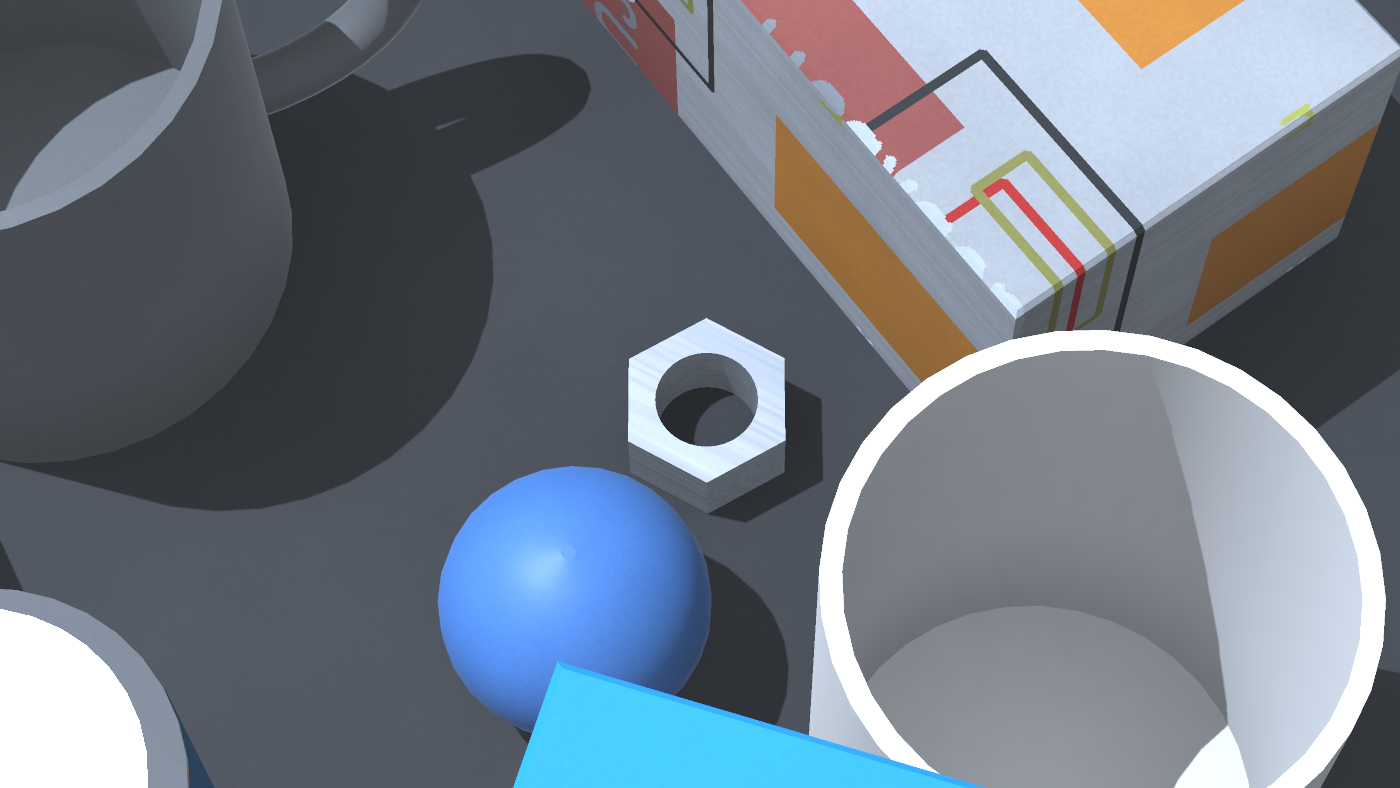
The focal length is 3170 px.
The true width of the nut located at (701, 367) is 2.6 cm.
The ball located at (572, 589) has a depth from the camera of 47.5 cm.
